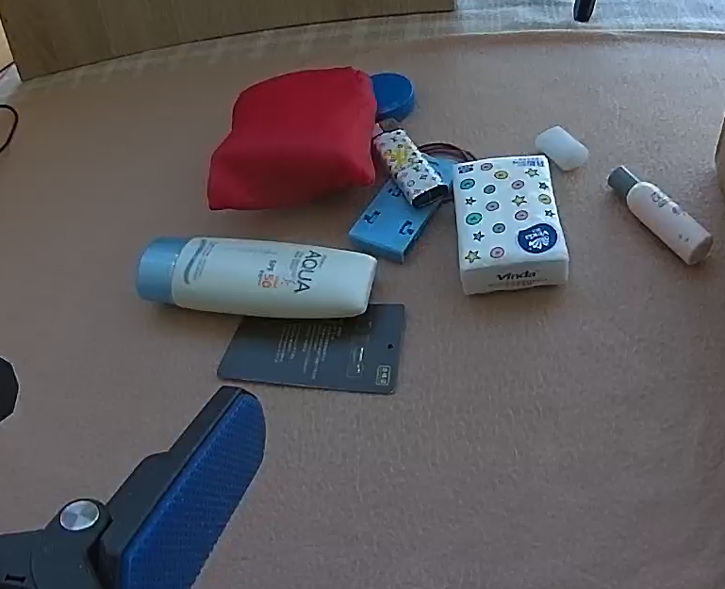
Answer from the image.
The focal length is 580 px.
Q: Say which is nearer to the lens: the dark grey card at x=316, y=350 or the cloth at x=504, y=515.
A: the cloth
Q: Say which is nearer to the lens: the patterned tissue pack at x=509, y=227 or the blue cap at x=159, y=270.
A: the patterned tissue pack
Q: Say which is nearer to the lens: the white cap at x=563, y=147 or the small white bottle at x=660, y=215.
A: the small white bottle
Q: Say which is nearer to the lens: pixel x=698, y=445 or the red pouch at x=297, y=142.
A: pixel x=698, y=445
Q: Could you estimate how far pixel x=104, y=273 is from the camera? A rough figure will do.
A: 38 cm.
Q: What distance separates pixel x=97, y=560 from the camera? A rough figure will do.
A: Approximately 7 cm.
